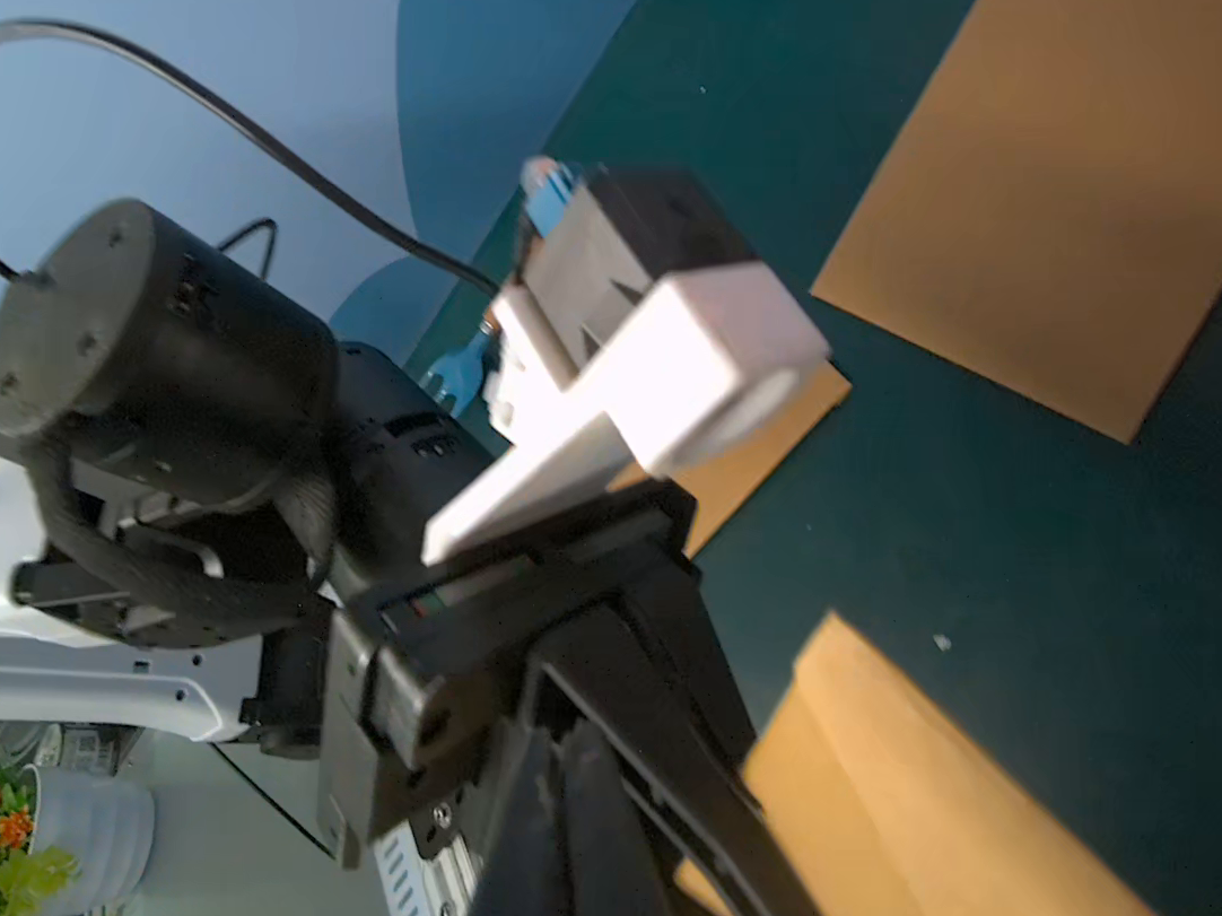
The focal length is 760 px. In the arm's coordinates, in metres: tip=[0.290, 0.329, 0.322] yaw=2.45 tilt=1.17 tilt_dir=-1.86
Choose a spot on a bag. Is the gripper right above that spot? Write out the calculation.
Bag: at (987, 863)
Where the gripper would land: (784, 801)
Error right in the picture ~ 0.032 m
Error up in the picture ~ -0.007 m
Picture right, in the arm's axes = (cos(yaw), sin(yaw)) = (cos(2.45), sin(2.45)) = (-0.770, 0.638)
Picture up, in the arm's axes = (-sin(yaw), cos(yaw)) = (-0.638, -0.770)
Move = error right * picture right + error up * picture up = 0.032 * (-0.770, 0.638) + (-0.007) * (-0.638, -0.770) = (-0.020, 0.026) m
Goal = tip + move = (0.290, 0.329) + (-0.020, 0.026) = (0.270, 0.355) m
Distance to move = sqrt((-0.020)**2 + 0.026**2) = 0.033 m
Lined up (within 0.02 m)? 0.033 >= 0.02, so no
